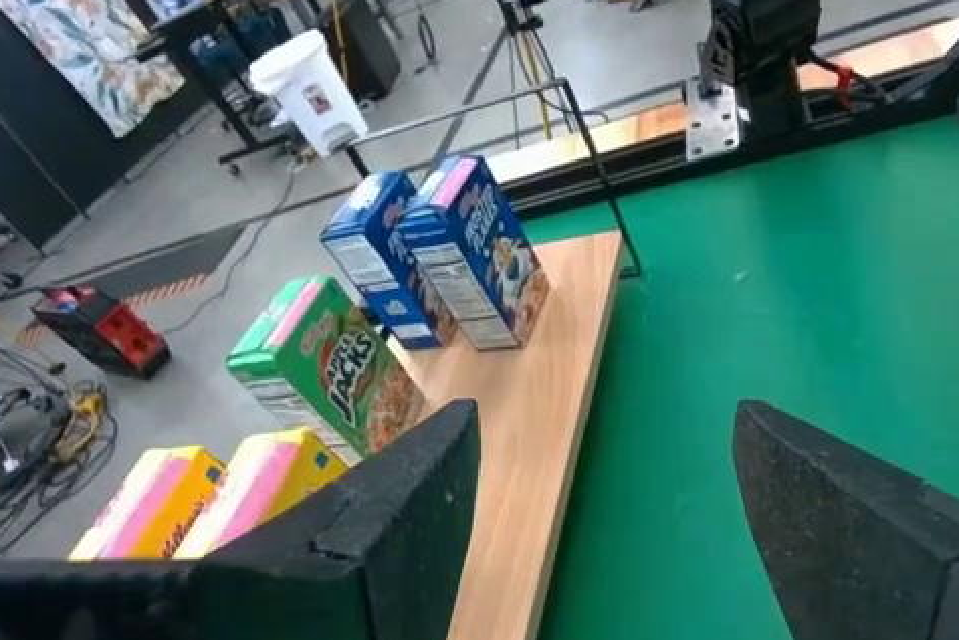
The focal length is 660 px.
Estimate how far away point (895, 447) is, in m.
0.360
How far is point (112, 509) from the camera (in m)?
0.303
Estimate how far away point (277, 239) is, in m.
3.161
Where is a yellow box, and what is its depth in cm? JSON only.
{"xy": [164, 495], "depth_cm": 30.3}
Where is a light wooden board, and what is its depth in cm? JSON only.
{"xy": [527, 384], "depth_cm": 44.5}
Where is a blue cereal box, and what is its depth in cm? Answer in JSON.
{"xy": [362, 237], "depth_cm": 44.6}
